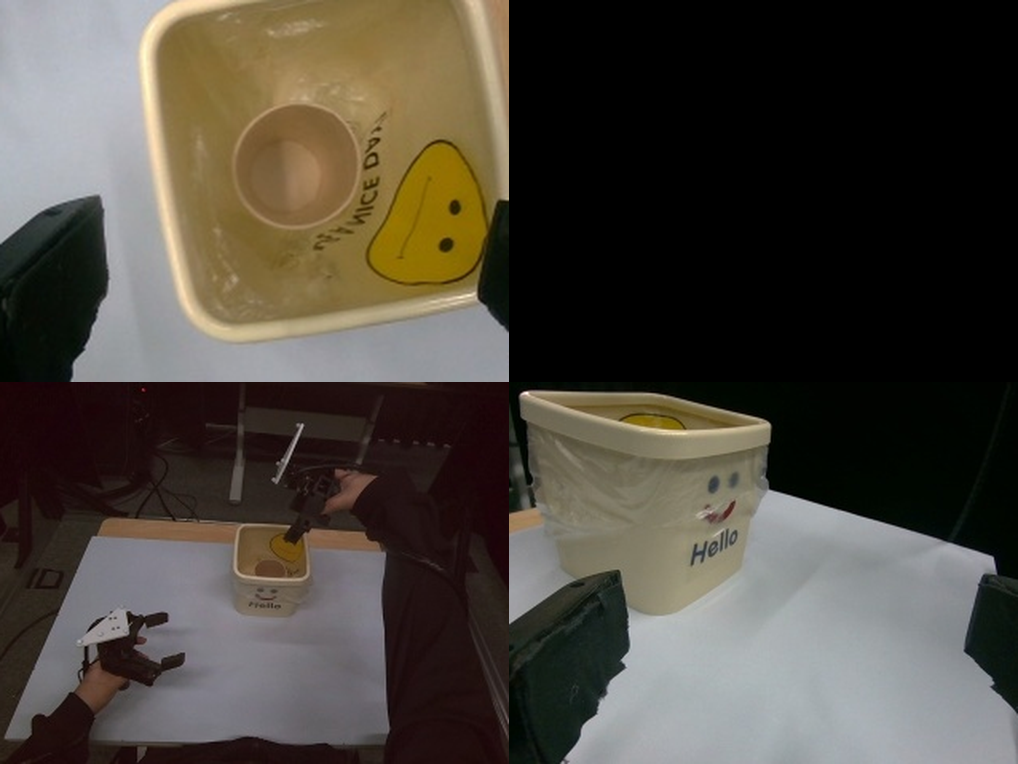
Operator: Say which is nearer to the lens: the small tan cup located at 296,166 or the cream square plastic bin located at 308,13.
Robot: The cream square plastic bin
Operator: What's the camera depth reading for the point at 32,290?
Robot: 6.6 cm
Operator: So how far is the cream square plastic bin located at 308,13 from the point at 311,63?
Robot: 6.6 cm
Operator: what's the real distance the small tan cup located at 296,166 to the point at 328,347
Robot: 14.5 cm
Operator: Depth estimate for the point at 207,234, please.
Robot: 21.8 cm
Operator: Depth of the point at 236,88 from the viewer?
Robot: 27.7 cm
